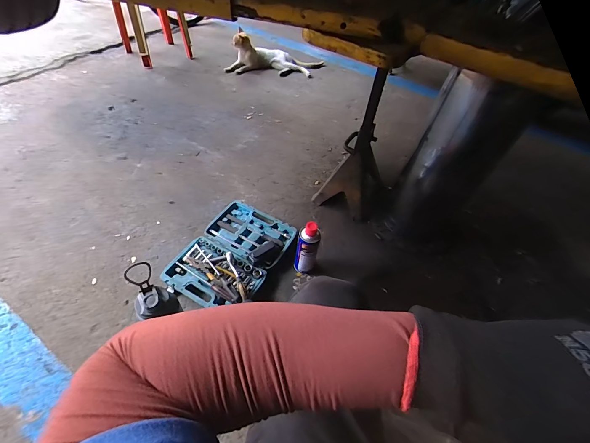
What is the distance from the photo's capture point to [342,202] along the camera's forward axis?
41.77 inches

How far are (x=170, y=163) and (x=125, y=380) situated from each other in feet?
3.784

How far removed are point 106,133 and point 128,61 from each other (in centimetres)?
66.3

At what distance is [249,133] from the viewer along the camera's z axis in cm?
136.3

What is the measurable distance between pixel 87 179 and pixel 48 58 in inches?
42.52

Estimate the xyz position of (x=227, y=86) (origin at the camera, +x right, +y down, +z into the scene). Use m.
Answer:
(-0.369, -0.742, 1.611)

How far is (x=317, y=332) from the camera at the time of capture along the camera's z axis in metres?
0.193

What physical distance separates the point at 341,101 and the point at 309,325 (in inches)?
60.77

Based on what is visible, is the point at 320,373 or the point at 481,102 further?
the point at 481,102

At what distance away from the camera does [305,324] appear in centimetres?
19.9

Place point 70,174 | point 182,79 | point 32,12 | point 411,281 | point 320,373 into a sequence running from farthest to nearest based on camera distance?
1. point 182,79
2. point 70,174
3. point 411,281
4. point 32,12
5. point 320,373

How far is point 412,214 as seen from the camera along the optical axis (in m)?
1.019

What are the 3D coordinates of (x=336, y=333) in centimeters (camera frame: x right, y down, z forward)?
(2.7, 7.3, 19.1)

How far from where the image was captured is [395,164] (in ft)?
4.472

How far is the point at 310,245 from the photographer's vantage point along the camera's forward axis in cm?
83.1

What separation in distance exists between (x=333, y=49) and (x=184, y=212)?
0.730 m

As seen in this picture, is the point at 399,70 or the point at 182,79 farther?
the point at 399,70

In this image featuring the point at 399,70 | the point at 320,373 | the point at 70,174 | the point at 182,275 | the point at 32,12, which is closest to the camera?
the point at 320,373

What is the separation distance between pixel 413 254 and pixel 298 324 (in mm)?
930

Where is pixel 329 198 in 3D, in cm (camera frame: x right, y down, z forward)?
(12.6, -8.6, 107.7)

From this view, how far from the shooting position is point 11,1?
0.541 meters

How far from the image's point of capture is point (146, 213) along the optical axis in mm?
1045

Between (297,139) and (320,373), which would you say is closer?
(320,373)
